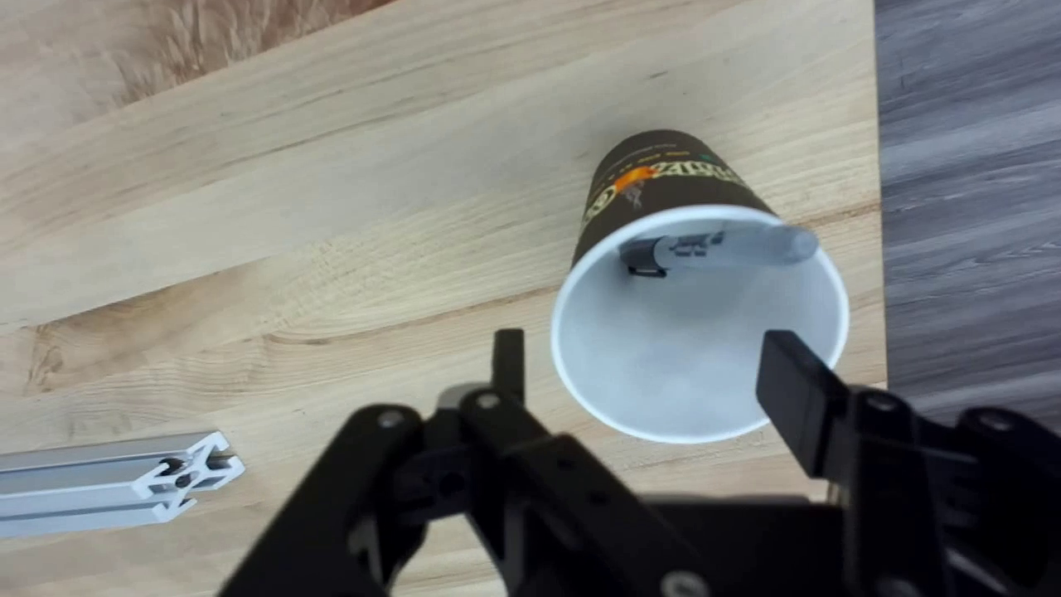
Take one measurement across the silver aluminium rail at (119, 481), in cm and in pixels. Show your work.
True span ≈ 5.2 cm
Edges: (115, 443), (125, 526)
Span in pixels = √((125 - 115)² + (526 - 443)²) = 84 px
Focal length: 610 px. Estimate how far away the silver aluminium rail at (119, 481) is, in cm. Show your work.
Depth = focal length · true span / span in pixels = 610 · 5.2 / 84 = 37.8 cm
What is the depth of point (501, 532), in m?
0.11
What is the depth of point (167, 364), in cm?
35.1
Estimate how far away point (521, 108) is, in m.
0.26
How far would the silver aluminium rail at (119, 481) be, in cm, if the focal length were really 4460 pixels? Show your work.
Depth = focal length · true span / span in pixels = 4460 · 5.2 / 84 = 276.1 cm
